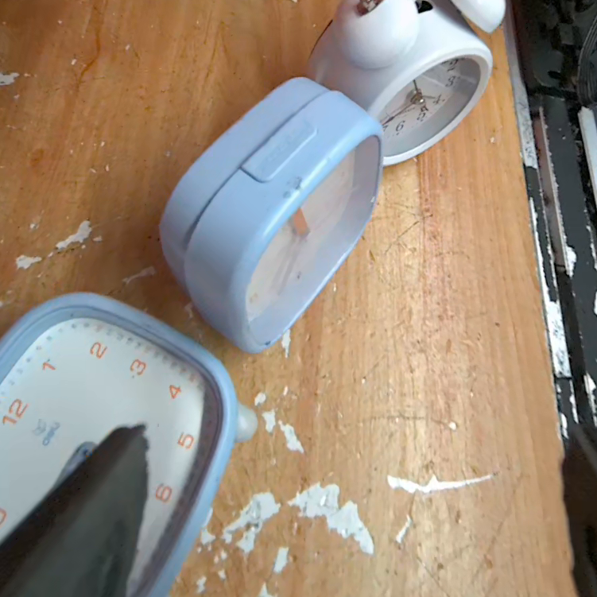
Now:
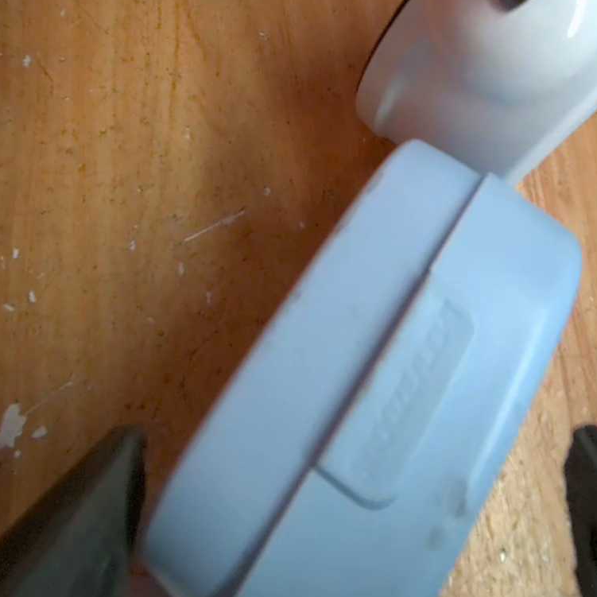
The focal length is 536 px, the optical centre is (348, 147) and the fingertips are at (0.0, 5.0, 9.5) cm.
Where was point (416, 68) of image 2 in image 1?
[329, 54]
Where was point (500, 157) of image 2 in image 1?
[363, 99]
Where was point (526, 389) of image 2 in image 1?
[338, 157]
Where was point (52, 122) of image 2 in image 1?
[135, 81]
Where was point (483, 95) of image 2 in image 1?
[353, 64]
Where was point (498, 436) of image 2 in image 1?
[319, 167]
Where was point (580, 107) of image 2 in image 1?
[402, 76]
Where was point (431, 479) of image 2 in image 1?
[287, 176]
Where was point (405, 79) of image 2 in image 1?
[325, 62]
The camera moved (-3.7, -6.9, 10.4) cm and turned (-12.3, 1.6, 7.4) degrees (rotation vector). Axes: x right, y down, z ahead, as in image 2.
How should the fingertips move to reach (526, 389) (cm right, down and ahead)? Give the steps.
Same point in image 1: (338, 157)
Lens distortion: small
Without the rotation = (338, 157) rotated by (12.3, -1.6, -7.4) degrees = (317, 43)
Shift in y = 43 - 389 = -346 px
Pixels from centre = 43 - 147 = -104 px
Depth = (focal length * move down - pixels from centre * move ahead) / shift = (536 * (-6.9) - (-104) * 10.4) / (-346) = (-3698.4 - (-1081.6)) / (-346) = -2616.8 / (-346) = 7.6 cm
Right of the camera: about 2.5 cm
Down from the camera: about 3.2 cm
From the fingertips = (right, down, depth) - fingertips = (2.5, 3.2, 7.6) - (0.0, 5.0, 9.5) = (2.5, -1.8, -1.9) cm
Between the fingers? no
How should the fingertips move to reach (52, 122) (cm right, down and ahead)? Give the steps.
Same point in image 1: (135, 81)
Lens distortion: small
Without the rotation = (135, 81) rotated by (12.3, -1.6, -7.4) degrees = (92, -11)
Shift in y = -11 - 122 = -133 px
Pixels from centre = -11 - 147 = -158 px
Depth = (focal length * move down - pixels from centre * move ahead) / shift = (536 * (-6.9) - (-158) * 10.4) / (-133) = (-3698.4 - (-1643.2)) / (-133) = -2055.2 / (-133) = 15.5 cm
Right of the camera = (x - centre x) * depth / focal length = (52 - 348) * 15.5 / 536 = -8.6 cm
Down from the camera = (y - centre y) * depth / focal length = (122 - 147) * 15.5 / 536 = -0.7 cm
From the fingertips = (right, down, depth) - fingertips = (-8.6, -0.7, 15.5) - (0.0, 5.0, 9.5) = (-8.6, -5.7, 6.0) cm
Between the fingers? no
